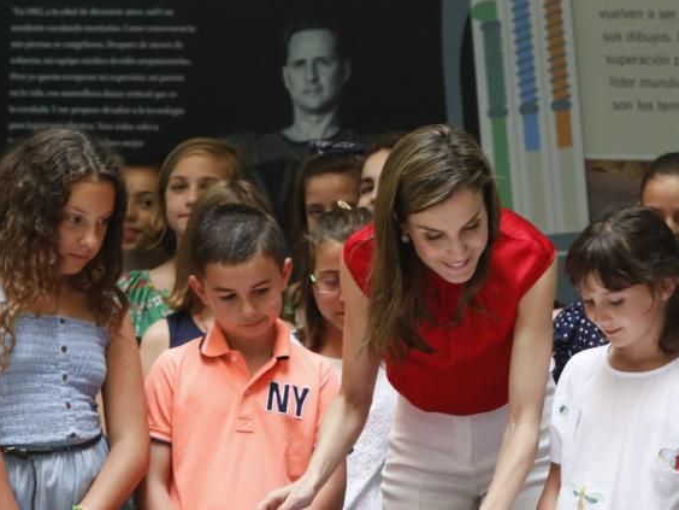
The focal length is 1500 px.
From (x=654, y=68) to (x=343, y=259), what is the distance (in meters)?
2.32

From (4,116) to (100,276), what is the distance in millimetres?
2615

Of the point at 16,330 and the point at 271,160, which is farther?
the point at 271,160

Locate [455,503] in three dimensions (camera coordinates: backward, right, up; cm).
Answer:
(-317, 25, -53)

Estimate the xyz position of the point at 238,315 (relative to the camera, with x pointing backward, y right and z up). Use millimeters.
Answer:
(-3488, -232, -139)

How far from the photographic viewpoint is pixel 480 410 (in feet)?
10.3

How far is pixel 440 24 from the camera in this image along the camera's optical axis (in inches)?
208

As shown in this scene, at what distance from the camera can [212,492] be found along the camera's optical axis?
3.30 metres

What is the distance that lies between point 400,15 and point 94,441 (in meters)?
2.58

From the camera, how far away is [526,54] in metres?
5.15

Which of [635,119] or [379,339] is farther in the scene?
[635,119]

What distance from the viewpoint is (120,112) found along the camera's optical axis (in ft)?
18.4

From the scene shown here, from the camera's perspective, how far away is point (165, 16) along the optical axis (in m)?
5.54

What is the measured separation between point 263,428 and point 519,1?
7.61 feet

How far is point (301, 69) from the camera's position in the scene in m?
5.41

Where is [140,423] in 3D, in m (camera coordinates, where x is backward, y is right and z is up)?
(-3.21, -0.42, -0.36)

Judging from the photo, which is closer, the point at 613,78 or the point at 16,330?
the point at 16,330

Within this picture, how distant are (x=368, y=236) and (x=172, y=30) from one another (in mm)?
2633

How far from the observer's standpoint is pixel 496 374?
3099 mm

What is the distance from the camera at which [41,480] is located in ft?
10.1

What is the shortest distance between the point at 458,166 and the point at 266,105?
2622 mm
